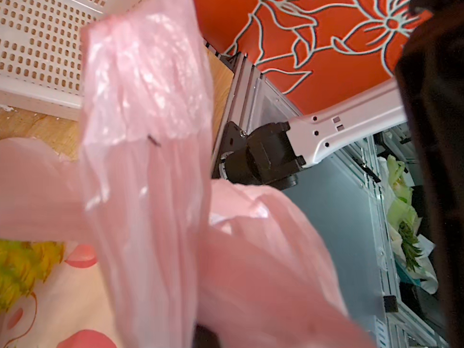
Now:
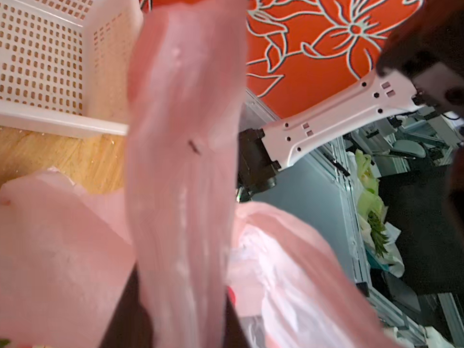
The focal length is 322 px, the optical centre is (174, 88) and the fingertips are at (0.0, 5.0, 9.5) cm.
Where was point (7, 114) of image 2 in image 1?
[22, 95]
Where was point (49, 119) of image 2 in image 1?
[64, 102]
